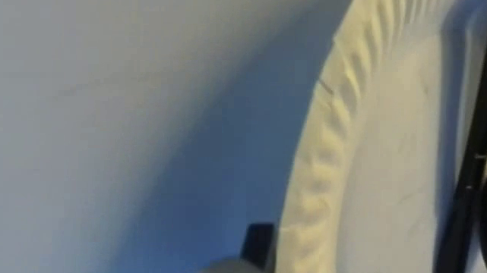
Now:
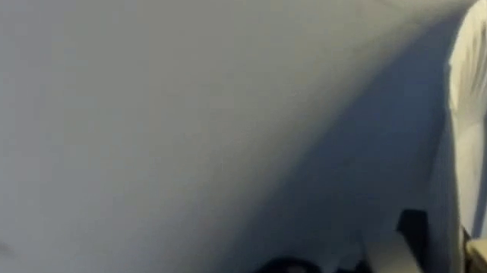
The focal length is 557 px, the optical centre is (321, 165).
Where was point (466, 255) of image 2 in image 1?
on the gripper
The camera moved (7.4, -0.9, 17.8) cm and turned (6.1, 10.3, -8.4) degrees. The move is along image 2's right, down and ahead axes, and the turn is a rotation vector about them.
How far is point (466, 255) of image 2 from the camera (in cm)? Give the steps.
Match in image 1: it moves with the camera, so can't triangulate
Estimated depth ≈ 13.9 cm
